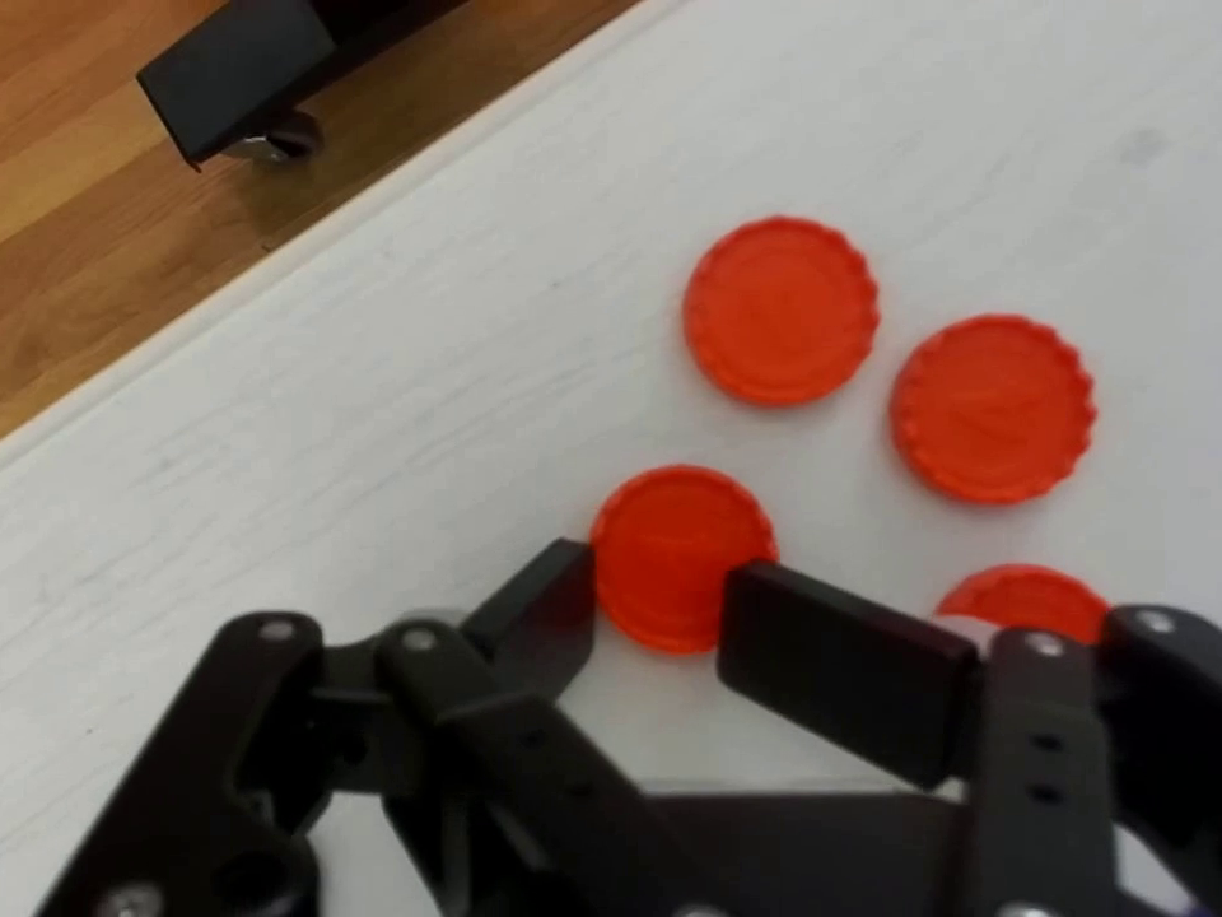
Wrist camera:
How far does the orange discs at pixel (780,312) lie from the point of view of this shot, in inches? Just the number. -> 6.1
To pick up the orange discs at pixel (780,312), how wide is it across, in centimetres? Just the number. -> 3.2
